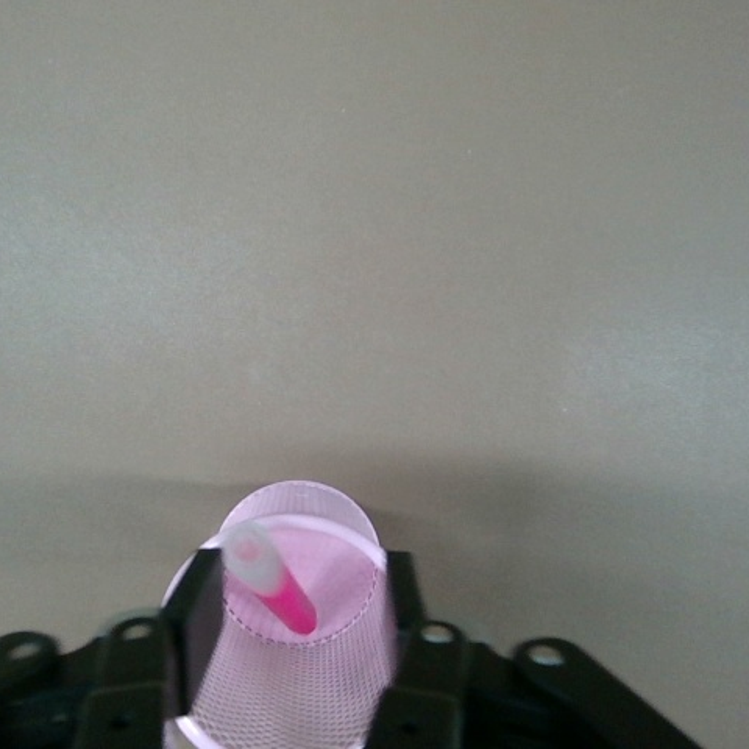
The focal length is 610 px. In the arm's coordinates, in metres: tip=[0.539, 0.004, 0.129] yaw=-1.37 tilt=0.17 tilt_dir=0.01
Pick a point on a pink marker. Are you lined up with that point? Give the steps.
Pink marker: at (253, 560)
Spot straight below the gripper: (311, 533)
Offset right in the image ≈ -0.018 m
Offset up in the image ≈ 0.005 m (as if seen from straight overhead; perspective puts the point's pixel below the landing spot)
Image right, in the arm's axes = (cos(yaw), sin(yaw)) = (cos(-1.37), sin(-1.37)) = (0.199, -0.980)
Image up, in the arm's axes = (-sin(yaw), cos(yaw)) = (0.980, 0.199)
Move = offset right · image right + offset up · image up = -0.018 · (0.199, -0.980) + 0.005 · (0.980, 0.199) = (0.001, 0.019) m
Goal = tip + move = (0.539, 0.004) + (0.001, 0.019) = (0.540, 0.023) m
Length of the move = √(0.001² + 0.019²) = 0.019 m
Lined up (within 0.02 m)? 0.019 < 0.02, so yes
